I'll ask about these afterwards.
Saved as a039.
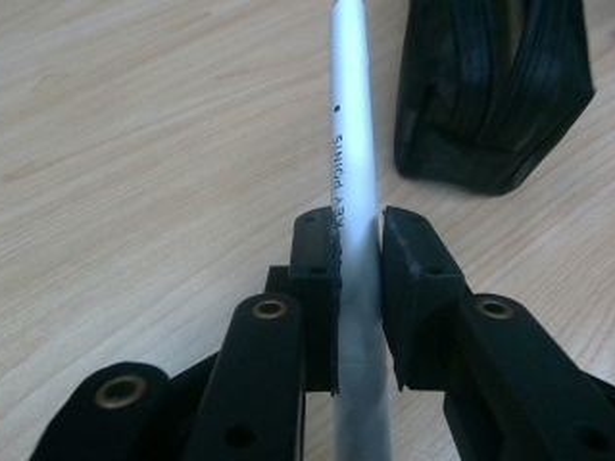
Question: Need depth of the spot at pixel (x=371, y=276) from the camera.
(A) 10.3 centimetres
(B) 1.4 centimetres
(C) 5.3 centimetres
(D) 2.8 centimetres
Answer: A

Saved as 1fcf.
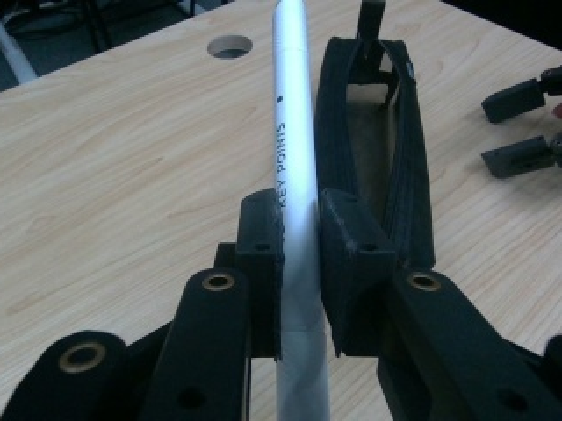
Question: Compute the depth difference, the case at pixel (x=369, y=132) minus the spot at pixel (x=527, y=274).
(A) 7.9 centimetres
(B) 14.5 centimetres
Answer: A

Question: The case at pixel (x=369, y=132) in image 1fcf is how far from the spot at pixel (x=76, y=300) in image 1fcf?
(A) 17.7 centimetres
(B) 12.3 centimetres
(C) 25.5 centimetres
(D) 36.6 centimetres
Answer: C

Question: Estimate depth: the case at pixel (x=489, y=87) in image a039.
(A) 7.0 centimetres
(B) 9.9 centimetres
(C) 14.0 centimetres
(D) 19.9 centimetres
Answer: C

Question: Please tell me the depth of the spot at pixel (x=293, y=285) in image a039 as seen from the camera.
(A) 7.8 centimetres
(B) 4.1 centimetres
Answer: A

